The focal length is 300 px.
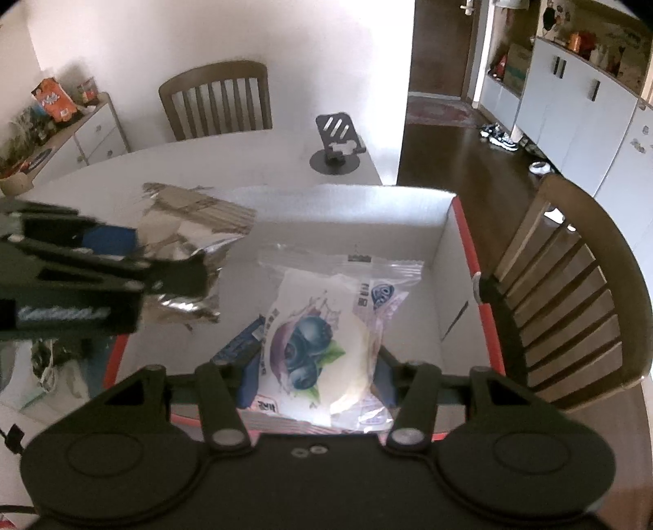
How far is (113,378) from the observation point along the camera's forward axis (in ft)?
0.584

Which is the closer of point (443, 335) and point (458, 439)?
point (458, 439)

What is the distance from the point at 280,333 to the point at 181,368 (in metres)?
0.202

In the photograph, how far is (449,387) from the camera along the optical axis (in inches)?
3.27

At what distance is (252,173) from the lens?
447mm

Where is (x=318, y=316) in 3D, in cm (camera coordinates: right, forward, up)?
(0.1, 12.2, -1.5)

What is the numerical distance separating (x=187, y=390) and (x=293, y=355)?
4.7 centimetres

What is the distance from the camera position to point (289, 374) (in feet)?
0.377

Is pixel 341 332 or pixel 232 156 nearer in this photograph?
pixel 341 332

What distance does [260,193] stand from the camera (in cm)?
27.8

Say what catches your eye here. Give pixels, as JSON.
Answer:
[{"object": "clear-wrapped blueberry pastry packet", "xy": [323, 338]}]

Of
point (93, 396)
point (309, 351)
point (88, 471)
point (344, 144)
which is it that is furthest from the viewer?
point (344, 144)

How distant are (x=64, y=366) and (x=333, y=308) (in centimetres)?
37.7

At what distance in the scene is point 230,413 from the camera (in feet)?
0.216

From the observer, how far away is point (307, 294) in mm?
128

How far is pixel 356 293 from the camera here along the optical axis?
0.415 feet

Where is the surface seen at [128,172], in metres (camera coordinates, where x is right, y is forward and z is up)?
(-0.373, 0.501, 0.210)

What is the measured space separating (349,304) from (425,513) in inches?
3.66
